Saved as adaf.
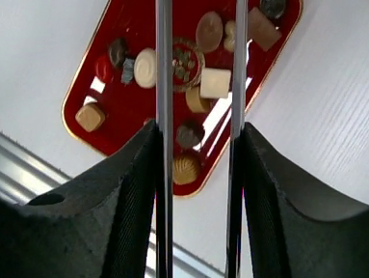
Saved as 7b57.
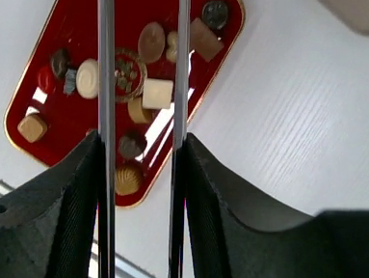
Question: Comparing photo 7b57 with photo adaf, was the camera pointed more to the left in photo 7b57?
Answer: No.

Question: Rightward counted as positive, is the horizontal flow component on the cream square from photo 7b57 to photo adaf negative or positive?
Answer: Positive.

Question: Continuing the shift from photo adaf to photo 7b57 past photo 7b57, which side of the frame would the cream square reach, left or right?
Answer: Left.

